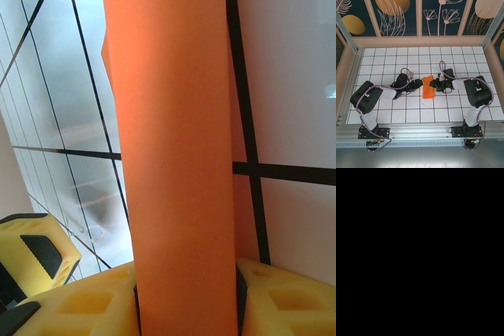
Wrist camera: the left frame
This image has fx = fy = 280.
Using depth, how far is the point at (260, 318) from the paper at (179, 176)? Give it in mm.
36 mm

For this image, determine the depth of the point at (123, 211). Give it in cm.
17.1 cm

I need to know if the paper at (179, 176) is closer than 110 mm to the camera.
yes

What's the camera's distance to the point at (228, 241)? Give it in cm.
6.1 cm

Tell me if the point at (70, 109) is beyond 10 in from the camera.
no

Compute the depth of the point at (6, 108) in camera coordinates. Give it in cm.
47.7 cm

